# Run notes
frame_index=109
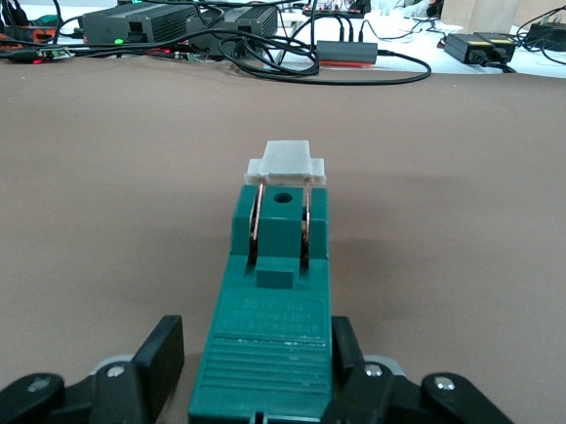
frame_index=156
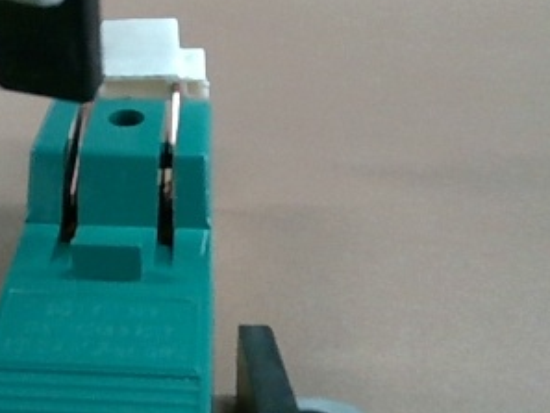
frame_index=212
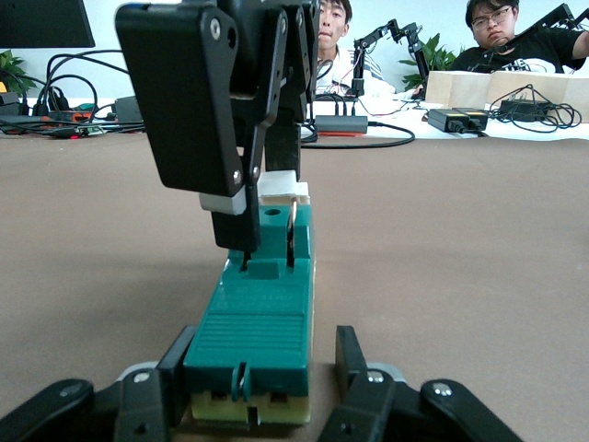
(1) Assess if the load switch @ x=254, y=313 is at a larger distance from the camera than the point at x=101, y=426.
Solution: yes
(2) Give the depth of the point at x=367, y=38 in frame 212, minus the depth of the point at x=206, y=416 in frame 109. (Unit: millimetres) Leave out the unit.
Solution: 1038
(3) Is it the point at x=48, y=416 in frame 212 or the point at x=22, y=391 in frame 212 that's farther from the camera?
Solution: point at x=22, y=391 in frame 212
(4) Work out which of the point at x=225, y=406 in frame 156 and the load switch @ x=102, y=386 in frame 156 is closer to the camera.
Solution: load switch @ x=102, y=386 in frame 156
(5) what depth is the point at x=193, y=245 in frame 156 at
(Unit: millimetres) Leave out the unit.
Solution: 161
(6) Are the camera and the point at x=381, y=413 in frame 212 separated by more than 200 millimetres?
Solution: no
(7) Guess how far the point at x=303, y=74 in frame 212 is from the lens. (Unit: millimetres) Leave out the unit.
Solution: 183
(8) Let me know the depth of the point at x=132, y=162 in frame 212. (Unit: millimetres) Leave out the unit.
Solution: 464
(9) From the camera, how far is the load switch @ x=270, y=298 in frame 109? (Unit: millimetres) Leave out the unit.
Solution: 145
